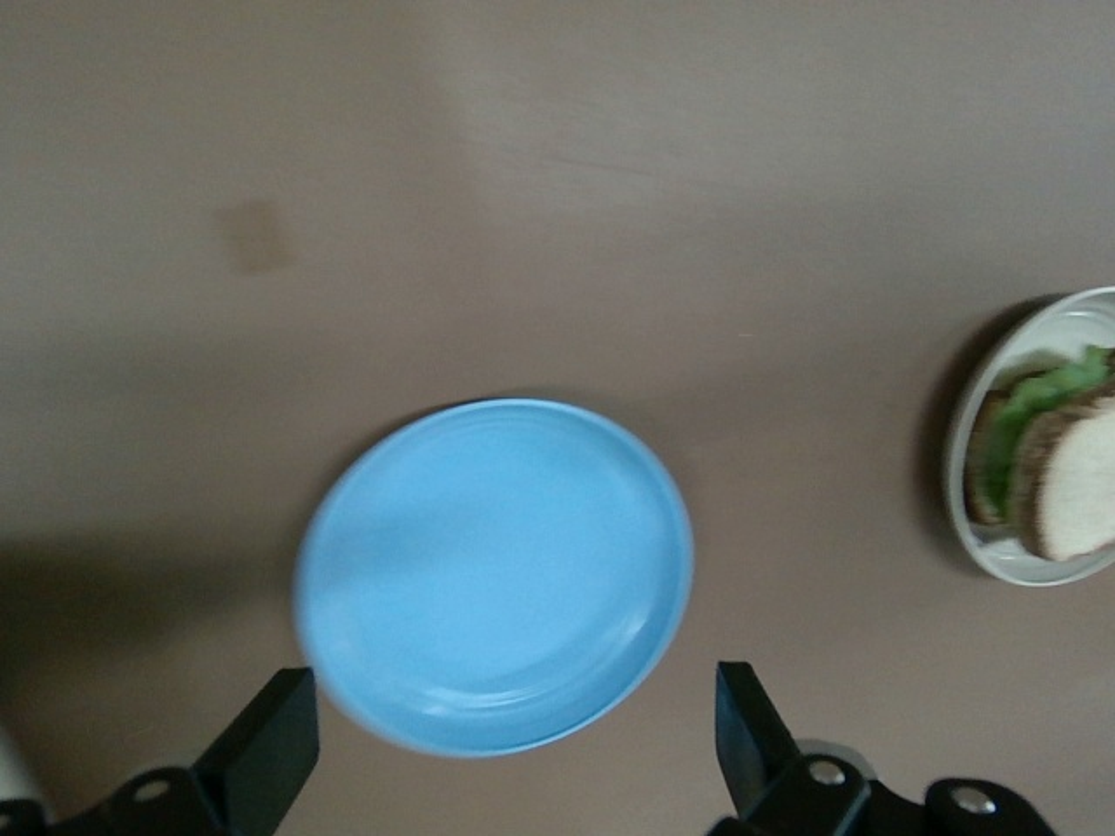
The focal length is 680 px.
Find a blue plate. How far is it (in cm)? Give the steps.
Location: (495, 575)
Edges: (297, 578), (692, 578)
Size in pixels = 692 - 297 = 395 px
Physical size ~ 20.8 cm
Distance from the camera = focal length * physical size / size in pixels = 680 * 20.8 / 395 = 35.8 cm
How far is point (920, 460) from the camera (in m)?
0.429
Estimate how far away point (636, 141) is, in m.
0.333
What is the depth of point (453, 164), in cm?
31.3
